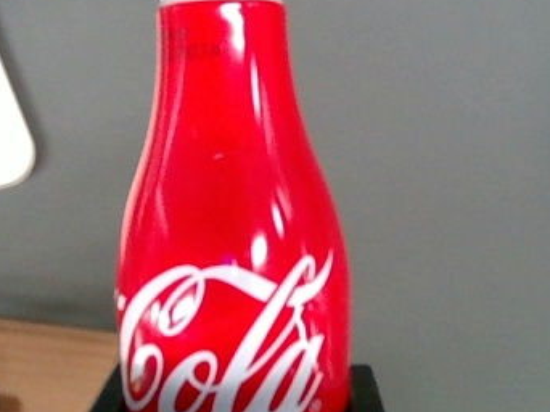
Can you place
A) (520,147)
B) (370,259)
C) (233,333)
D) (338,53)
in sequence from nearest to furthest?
1. (233,333)
2. (338,53)
3. (520,147)
4. (370,259)

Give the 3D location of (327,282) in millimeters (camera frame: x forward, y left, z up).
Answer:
(114, -10, -14)

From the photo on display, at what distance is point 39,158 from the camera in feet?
1.812

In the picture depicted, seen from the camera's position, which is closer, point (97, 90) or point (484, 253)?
point (97, 90)

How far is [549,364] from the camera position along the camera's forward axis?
649mm

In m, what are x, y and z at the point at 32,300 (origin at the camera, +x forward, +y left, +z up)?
(0.604, 0.235, -0.091)

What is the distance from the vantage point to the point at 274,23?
11.2cm

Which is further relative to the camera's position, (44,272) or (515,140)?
(44,272)

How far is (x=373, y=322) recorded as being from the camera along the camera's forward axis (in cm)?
62.3

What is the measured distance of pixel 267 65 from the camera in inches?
4.37

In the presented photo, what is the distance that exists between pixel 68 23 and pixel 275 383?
18.60 inches

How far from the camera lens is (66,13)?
0.507 meters

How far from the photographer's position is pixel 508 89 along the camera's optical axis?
54.1 centimetres

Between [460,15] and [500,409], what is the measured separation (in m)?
0.417

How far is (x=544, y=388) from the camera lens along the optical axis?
66.0cm

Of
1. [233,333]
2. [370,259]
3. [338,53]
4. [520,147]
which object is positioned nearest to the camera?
[233,333]

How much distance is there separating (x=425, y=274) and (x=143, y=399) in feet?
1.705

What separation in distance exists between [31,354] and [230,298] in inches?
20.51

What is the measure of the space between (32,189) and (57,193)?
22mm

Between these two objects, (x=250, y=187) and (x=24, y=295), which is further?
(x=24, y=295)

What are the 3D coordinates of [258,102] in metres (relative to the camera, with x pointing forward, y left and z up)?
(0.110, 0.003, 0.019)

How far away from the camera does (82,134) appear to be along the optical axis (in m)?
0.545
